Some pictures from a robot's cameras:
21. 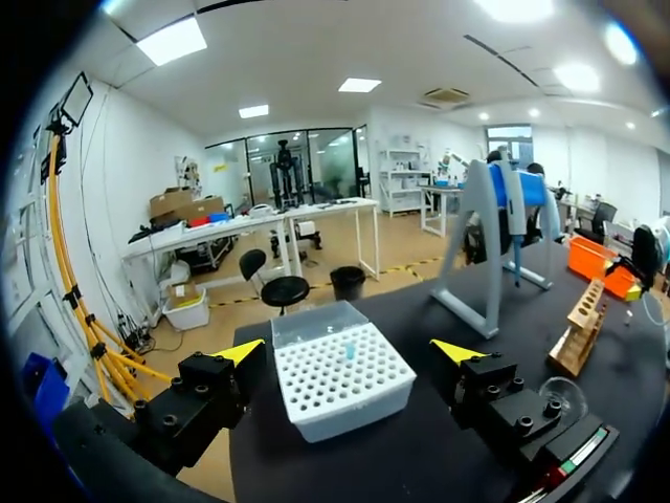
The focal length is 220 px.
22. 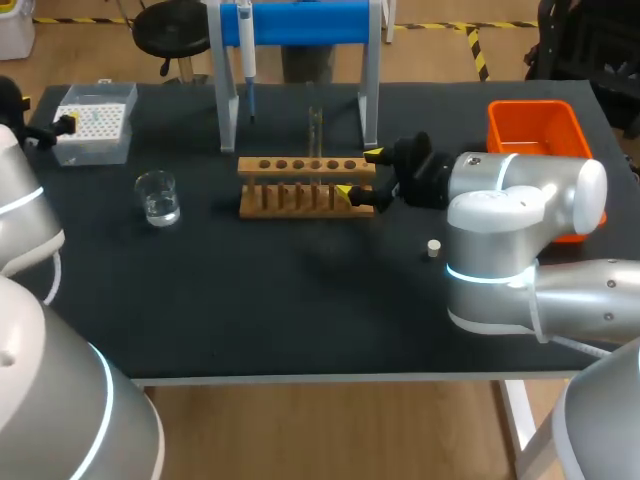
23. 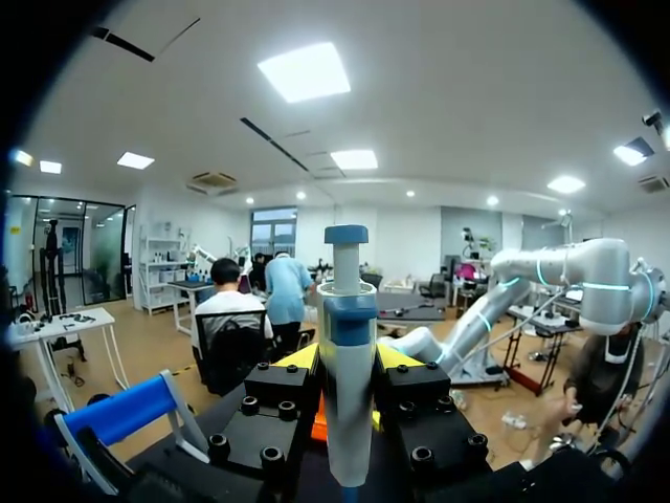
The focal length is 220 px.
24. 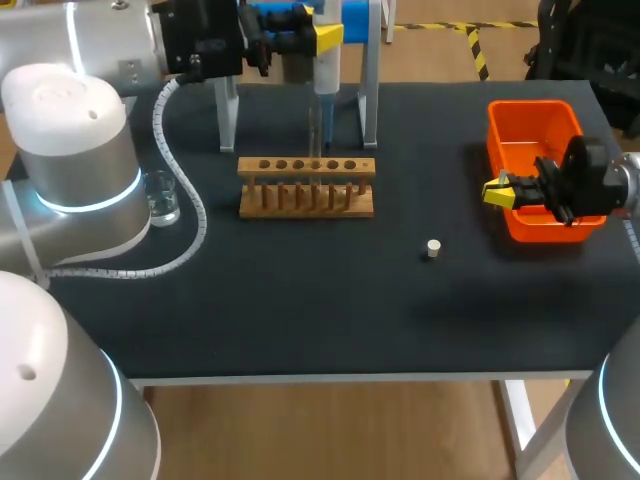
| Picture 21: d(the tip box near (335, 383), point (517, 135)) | 6.57m |
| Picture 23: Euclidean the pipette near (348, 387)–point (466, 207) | 5.73m |
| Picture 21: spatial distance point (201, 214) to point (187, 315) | 1.47m |
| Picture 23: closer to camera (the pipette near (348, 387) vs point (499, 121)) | the pipette near (348, 387) |
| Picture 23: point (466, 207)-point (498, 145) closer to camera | point (498, 145) |
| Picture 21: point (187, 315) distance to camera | 1.45m |
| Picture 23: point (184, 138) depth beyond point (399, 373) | 1.81m |
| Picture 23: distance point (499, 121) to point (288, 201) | 4.78m |
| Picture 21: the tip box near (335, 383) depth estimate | 0.19m |
